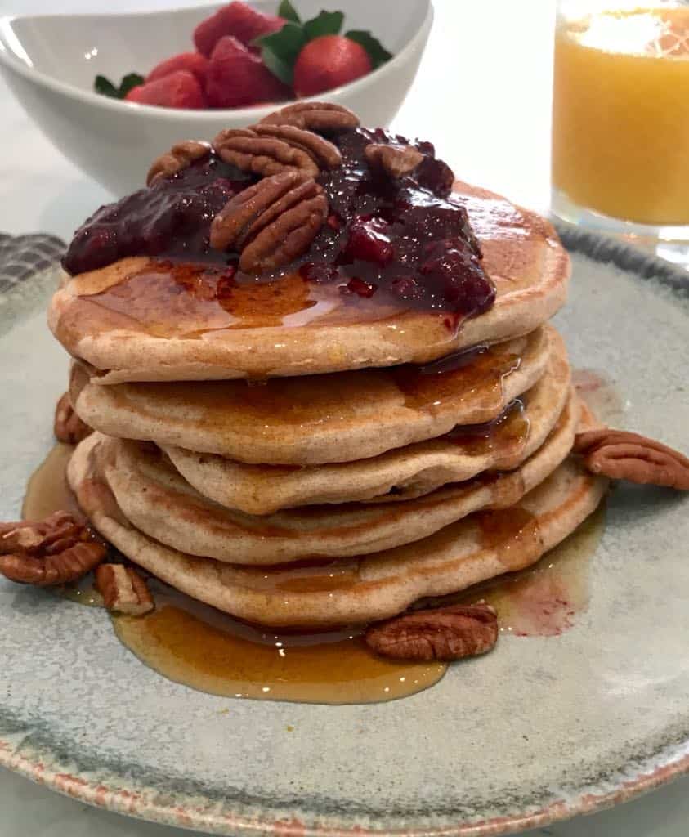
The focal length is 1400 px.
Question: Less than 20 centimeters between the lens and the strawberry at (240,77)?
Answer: No

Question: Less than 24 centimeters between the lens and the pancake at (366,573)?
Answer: No

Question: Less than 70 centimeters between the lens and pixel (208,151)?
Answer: Yes

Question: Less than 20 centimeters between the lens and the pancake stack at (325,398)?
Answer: No

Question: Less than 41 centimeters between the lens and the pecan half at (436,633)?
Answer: Yes

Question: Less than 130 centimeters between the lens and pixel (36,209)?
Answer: Yes

